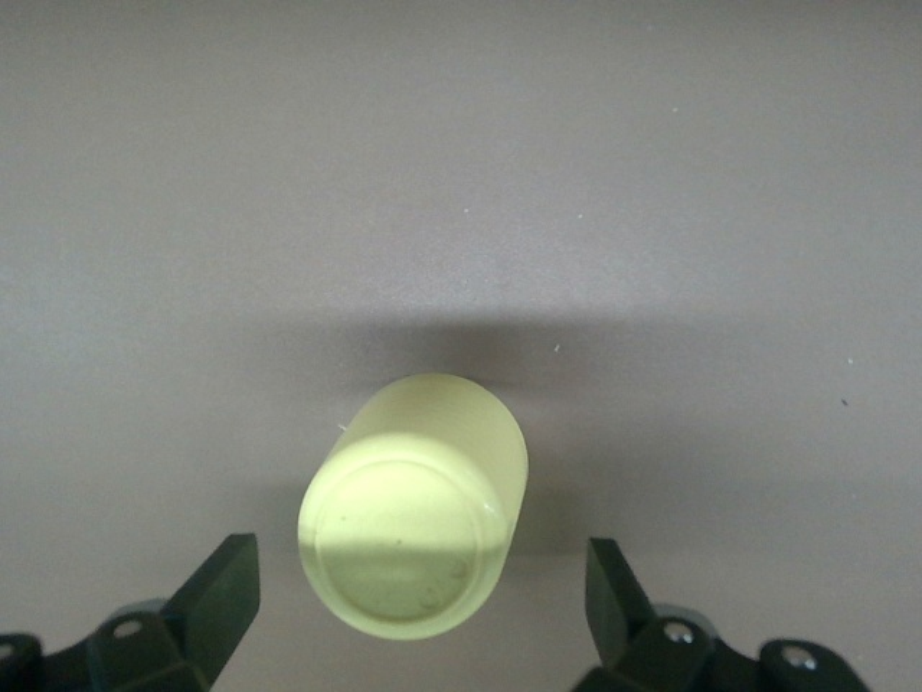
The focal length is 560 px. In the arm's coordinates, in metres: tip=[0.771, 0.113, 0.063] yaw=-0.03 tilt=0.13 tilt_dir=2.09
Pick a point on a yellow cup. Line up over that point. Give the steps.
Yellow cup: at (411, 505)
Where the gripper would land: (427, 551)
Offset right in the picture ≈ -0.001 m
Offset up in the picture ≈ 0.020 m
Picture right, in the arm's axes = (cos(yaw), sin(yaw)) = (cos(-0.03), sin(-0.03)) = (1.000, -0.030)
Picture up, in the arm's axes = (-sin(yaw), cos(yaw)) = (0.030, 1.000)
Move = offset right × picture right + offset up × picture up = -0.001 × (1.000, -0.030) + 0.020 × (0.030, 1.000) = (0.000, 0.020) m
Target = tip + move = (0.771, 0.113) + (0.000, 0.020) = (0.771, 0.133) m
Length of the move = √(0.000² + 0.020²) = 0.02000 m
Lined up already (within 0.02 m)? 0.02000 ≥ 0.02, so no
